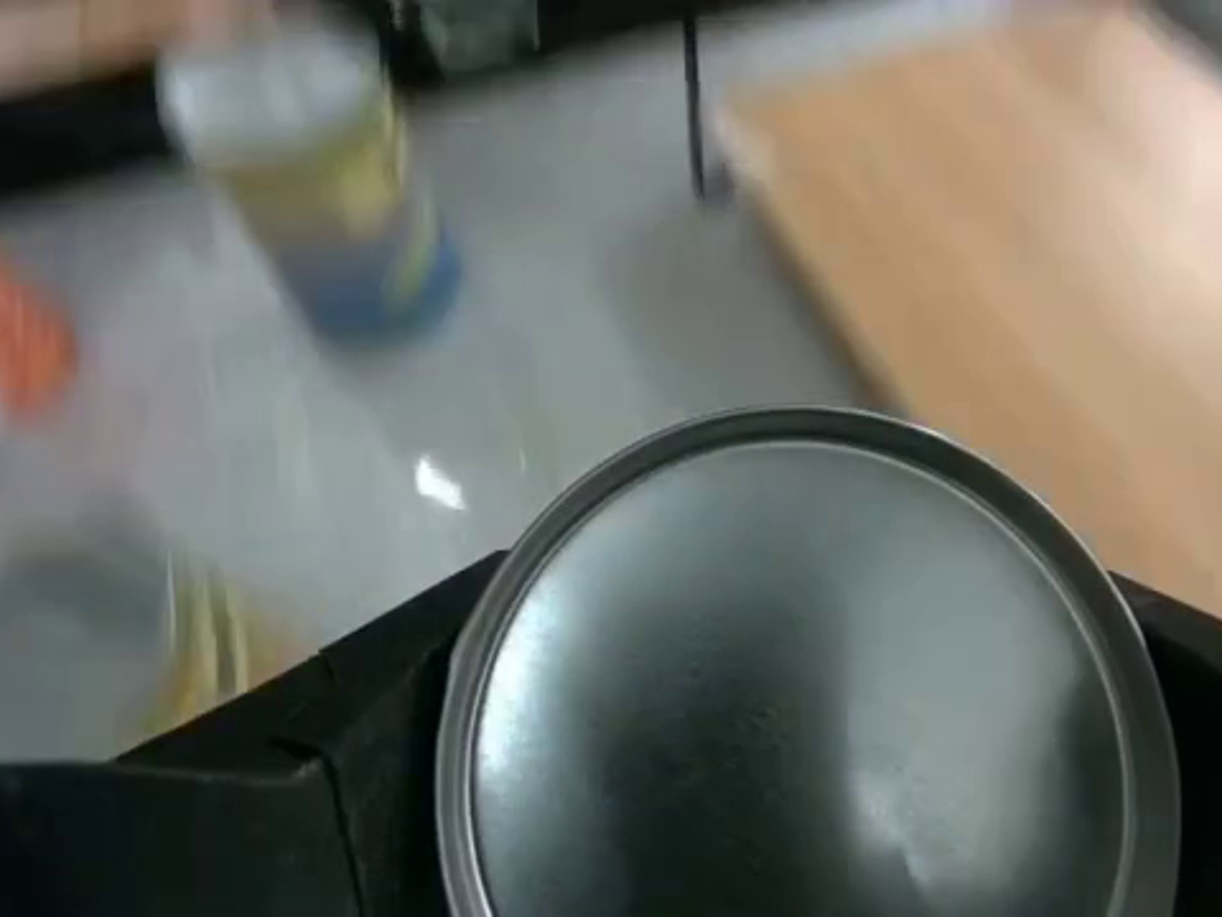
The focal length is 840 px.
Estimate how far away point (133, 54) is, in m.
0.402
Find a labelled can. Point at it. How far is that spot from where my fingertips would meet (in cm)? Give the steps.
Where the fingertips would meet: at (805, 606), depth ~ 10.9 cm
Labelled can: at (281, 115), depth ~ 24.9 cm
Forward = object depth - fingertip depth = 24.9 - 10.9 = 14.0 cm
Right of the fingertips ~ -14.4 cm
Down from the fingertips ~ -12.3 cm
Distance = sqrt(forward**2 + right**2 + down**2) = sqrt(14.0**2 + (-14.4)**2 + (-12.3)**2) = 23.6 cm
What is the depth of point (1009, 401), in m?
0.253
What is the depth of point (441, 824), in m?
0.072
